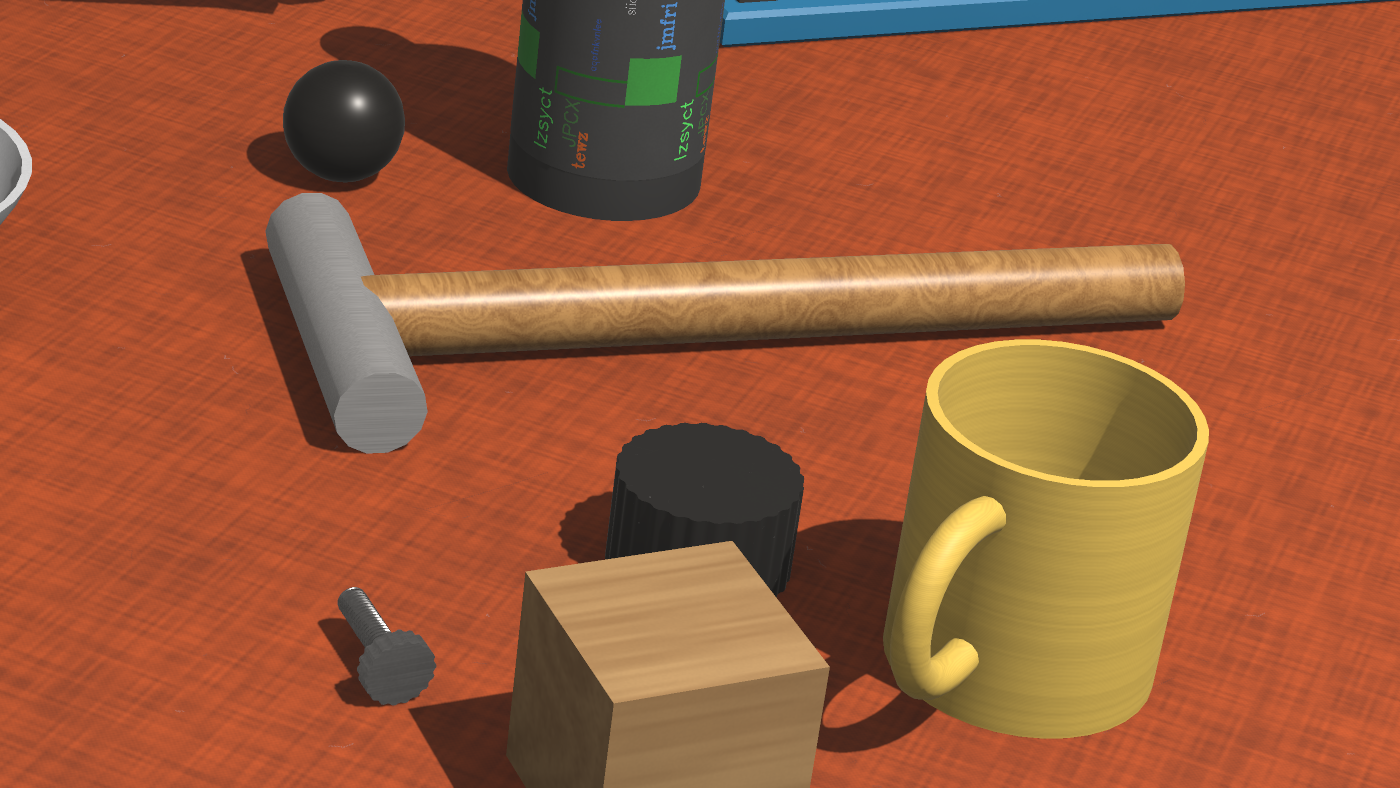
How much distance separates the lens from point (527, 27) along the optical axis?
3.390ft

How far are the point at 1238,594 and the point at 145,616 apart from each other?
0.995 ft

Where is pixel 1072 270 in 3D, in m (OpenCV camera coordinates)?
(0.117, -0.039, 1.003)

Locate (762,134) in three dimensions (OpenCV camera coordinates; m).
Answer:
(0.022, -0.091, 1.117)

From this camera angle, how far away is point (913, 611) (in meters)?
0.775

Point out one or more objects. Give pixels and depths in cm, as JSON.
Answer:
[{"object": "bolt", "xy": [386, 652], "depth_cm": 79.3}, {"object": "hammer", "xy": [663, 305], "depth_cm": 96.1}]

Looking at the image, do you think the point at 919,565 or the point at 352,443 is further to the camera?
the point at 352,443

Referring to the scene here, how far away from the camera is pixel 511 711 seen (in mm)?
783

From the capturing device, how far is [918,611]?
2.541 ft

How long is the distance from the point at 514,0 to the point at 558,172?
0.170 metres

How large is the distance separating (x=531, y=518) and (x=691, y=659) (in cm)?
15.5

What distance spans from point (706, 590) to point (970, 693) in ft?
0.306

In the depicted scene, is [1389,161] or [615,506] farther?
[1389,161]

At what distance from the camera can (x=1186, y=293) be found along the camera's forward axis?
1049 mm

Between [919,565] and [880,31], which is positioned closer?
[919,565]

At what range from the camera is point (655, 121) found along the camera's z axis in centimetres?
103.1

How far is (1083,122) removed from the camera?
3.795ft

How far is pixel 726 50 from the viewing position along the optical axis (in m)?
1.175
